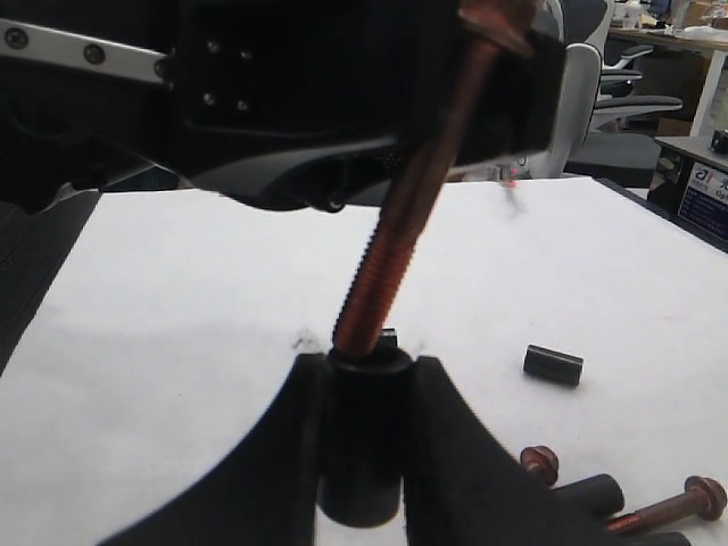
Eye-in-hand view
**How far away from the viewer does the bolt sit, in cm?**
25.5

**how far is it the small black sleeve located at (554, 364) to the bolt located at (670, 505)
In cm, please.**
10.2

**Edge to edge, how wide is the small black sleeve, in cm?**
1.9

